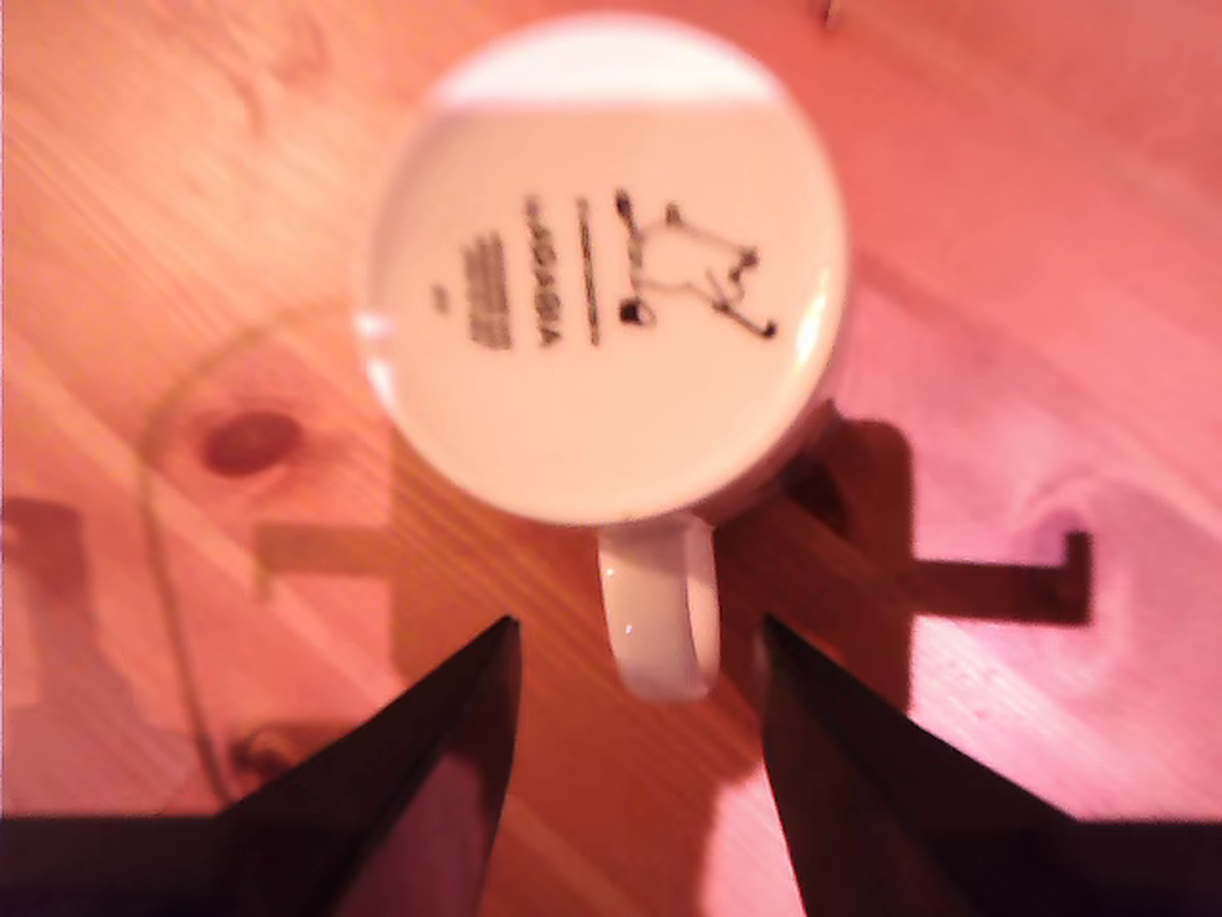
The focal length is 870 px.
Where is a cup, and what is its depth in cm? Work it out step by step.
Position in the image: (604, 266)
Opposite edges: (513, 513), (724, 43)
Span in pixels = √((724 − 513)² + (513 − 43)²) = 515 px
True span ≈ 7.2 cm
Depth = focal length × true span ÷ span in pixels = 870 × 7.2 ÷ 515 = 12.2 cm
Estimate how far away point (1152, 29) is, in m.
0.185
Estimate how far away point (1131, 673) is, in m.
0.181
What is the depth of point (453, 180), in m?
0.126
